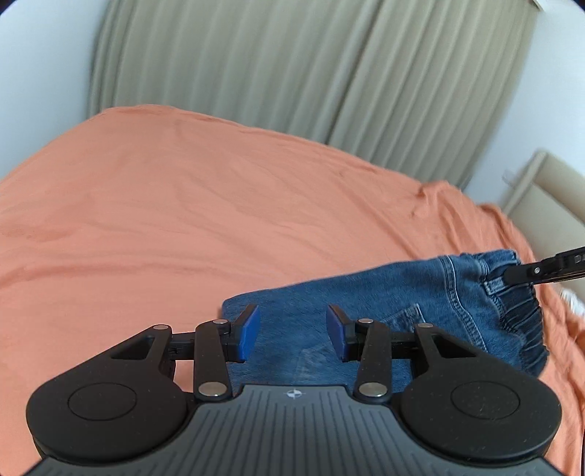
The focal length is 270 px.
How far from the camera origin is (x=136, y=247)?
293mm

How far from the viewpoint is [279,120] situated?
1.278 meters

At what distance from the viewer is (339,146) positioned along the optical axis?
1450 millimetres

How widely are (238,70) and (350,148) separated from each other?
2.429ft

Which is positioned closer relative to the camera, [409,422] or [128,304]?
[409,422]

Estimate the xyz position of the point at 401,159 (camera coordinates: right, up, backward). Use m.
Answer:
(0.670, 0.530, -1.520)

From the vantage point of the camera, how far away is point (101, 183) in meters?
0.346

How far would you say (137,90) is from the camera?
1011mm

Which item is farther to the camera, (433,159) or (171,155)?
(433,159)

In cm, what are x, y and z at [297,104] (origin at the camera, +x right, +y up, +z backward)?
(2.8, 71.0, -123.6)

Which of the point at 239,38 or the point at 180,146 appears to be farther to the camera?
the point at 239,38

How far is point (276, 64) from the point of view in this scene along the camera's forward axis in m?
1.091

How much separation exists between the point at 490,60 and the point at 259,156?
1.742m

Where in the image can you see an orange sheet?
(205, 204)

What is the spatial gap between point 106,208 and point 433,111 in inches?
66.39

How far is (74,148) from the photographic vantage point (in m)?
0.388

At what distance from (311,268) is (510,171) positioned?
5.955ft

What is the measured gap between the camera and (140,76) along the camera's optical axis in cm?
97.3
